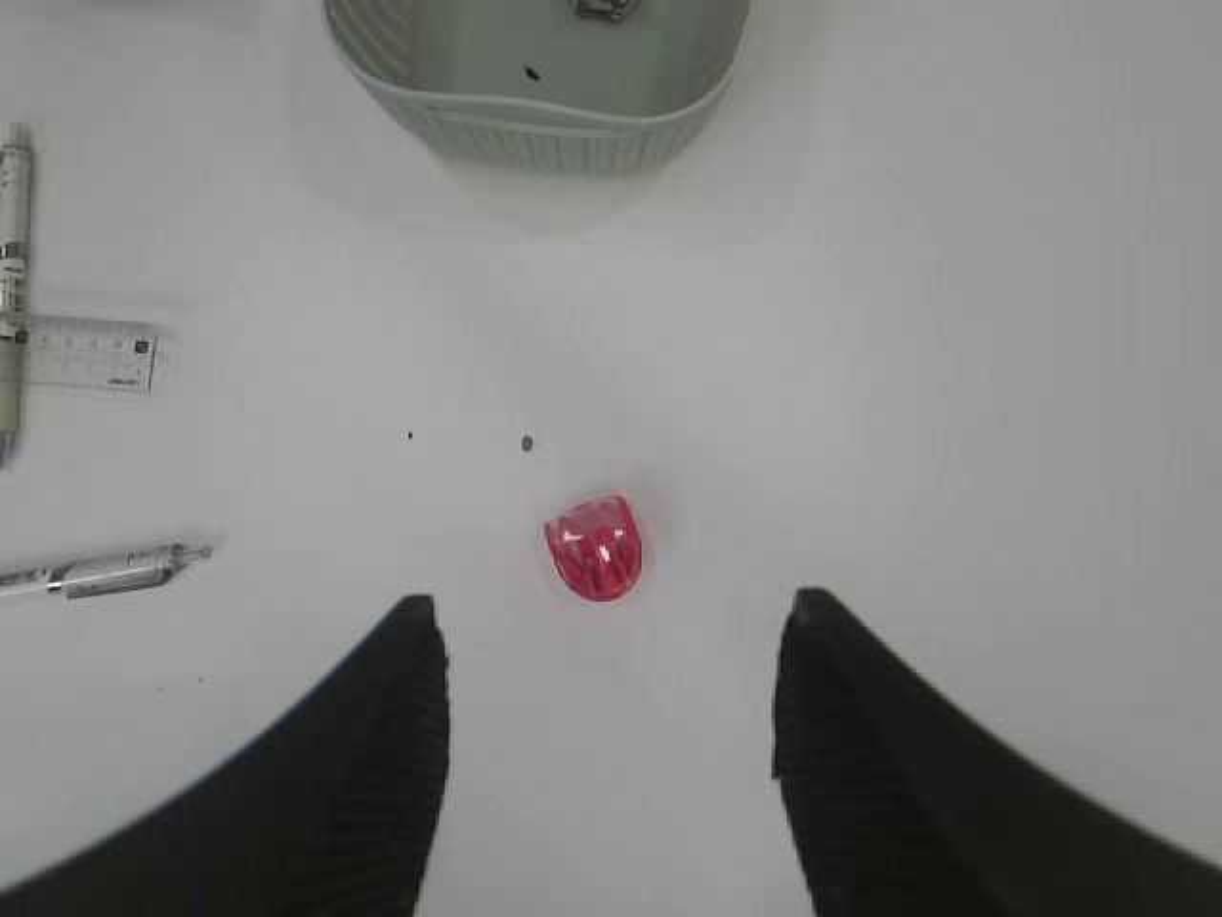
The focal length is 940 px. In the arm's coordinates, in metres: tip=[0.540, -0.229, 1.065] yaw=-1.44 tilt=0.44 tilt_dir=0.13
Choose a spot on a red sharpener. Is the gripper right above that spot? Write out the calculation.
Red sharpener: pixel (594, 547)
Spot straight below the gripper: (596, 492)
Error right in the picture ~ -0.001 m
Error up in the picture ~ -0.021 m
Picture right, in the arm's axes = (cos(yaw), sin(yaw)) = (cos(-1.44), sin(-1.44)) = (0.130, -0.991)
Picture up, in the arm's axes = (-sin(yaw), cos(yaw)) = (0.991, 0.130)
Move = error right * picture right + error up * picture up = -0.001 * (0.130, -0.991) + (-0.021) * (0.991, 0.130) = (-0.021, -0.002) m
New position = tip + move = (0.540, -0.229) + (-0.021, -0.002) = (0.519, -0.231) m
Distance to move = sqrt((-0.021)**2 + (-0.002)**2) = 0.021 m
Lined up (within 0.02 m)? 0.021 >= 0.02, so no
